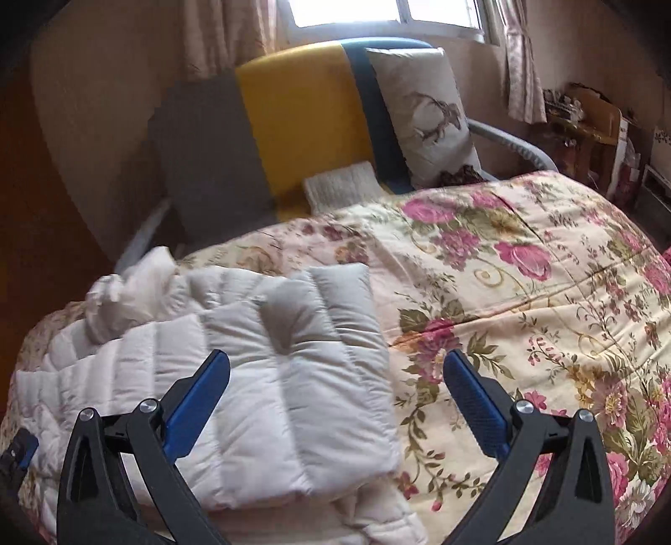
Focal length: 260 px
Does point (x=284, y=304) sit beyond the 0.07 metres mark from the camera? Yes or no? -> Yes.
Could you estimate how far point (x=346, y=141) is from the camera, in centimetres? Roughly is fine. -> Approx. 78 centimetres.
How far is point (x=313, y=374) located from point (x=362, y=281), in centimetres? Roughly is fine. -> Approx. 7 centimetres.
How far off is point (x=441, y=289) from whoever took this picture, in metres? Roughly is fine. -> Approx. 0.21 metres.
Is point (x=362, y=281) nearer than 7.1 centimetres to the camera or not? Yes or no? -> No.
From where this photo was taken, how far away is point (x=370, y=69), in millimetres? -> Approx. 628 millimetres.
